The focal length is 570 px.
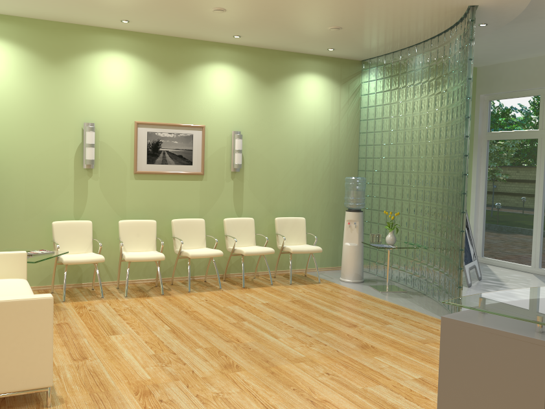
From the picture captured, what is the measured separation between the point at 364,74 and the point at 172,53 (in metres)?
3.14

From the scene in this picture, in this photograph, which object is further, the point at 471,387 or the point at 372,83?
the point at 372,83

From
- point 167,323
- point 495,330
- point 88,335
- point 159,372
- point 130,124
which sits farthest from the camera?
point 130,124

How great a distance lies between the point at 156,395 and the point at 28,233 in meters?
3.85

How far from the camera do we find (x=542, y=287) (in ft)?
8.42

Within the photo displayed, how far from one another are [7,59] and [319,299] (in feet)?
15.7

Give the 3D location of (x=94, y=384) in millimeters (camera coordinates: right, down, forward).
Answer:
(-1302, 1321, 4194)

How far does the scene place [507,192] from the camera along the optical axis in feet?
32.8

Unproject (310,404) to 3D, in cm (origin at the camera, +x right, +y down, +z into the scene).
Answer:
(26, 138, 400)

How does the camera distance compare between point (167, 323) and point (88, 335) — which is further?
point (167, 323)

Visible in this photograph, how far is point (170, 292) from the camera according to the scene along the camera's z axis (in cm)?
729

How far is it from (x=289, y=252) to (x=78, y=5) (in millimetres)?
4293

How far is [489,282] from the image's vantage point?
28.2 ft

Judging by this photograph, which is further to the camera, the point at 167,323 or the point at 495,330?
the point at 167,323

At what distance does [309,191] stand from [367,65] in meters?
2.19

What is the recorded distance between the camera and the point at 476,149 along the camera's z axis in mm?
10410

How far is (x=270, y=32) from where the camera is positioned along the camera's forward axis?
735cm

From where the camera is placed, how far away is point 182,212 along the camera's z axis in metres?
7.96

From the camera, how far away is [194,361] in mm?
4771

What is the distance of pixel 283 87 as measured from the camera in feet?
28.1

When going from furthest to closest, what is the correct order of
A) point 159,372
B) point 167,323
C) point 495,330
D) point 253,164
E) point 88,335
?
point 253,164 > point 167,323 > point 88,335 > point 159,372 > point 495,330

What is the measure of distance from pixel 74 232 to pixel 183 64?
2.69 metres

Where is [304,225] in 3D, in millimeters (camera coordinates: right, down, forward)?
(483, 309, 8614)
